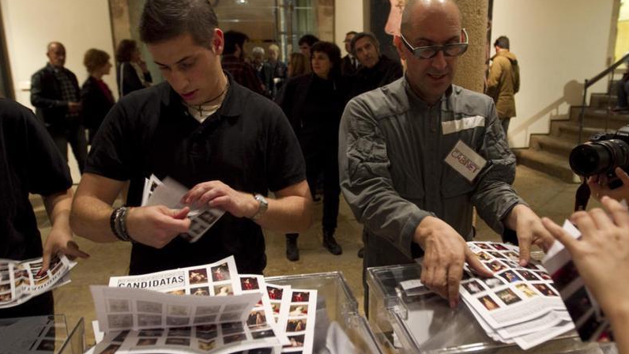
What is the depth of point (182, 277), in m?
1.044
